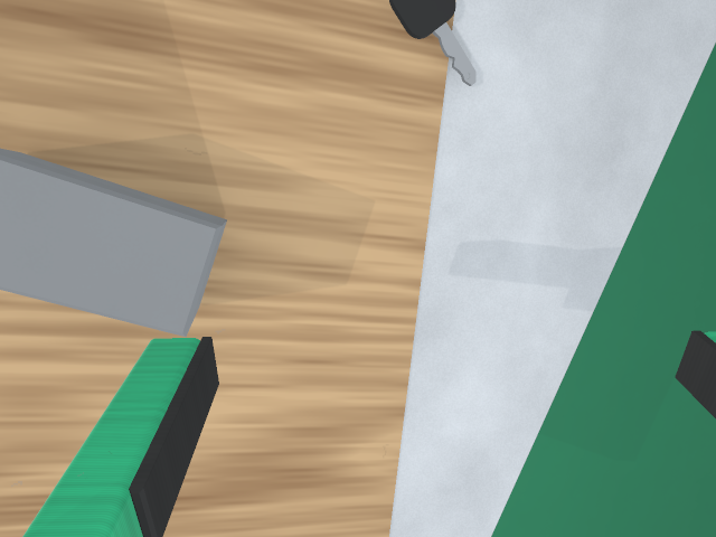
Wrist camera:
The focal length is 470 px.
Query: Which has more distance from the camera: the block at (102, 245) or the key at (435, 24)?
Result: The key
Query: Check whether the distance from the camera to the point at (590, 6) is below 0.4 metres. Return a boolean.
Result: True
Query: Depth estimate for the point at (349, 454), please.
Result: 0.189 metres
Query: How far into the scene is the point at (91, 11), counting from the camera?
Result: 0.147 metres
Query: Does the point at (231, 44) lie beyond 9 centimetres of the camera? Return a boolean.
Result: True
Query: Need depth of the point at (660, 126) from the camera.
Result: 0.200 metres
